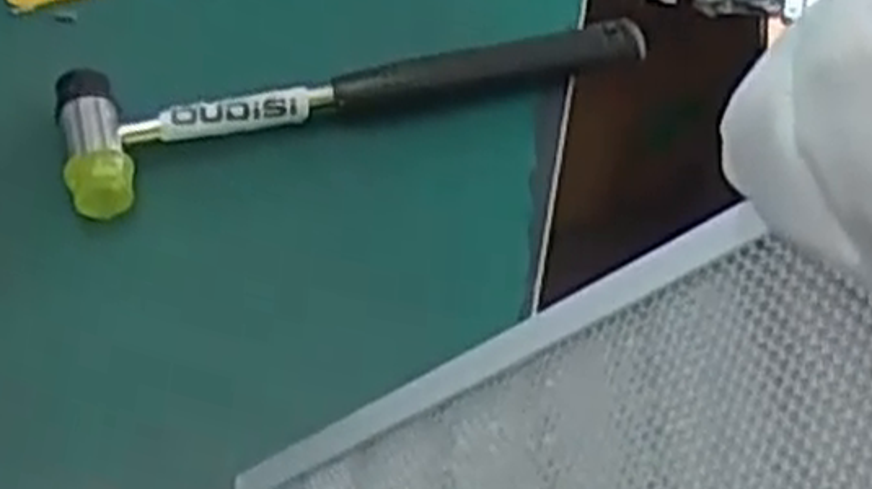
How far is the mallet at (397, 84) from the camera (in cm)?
53.5
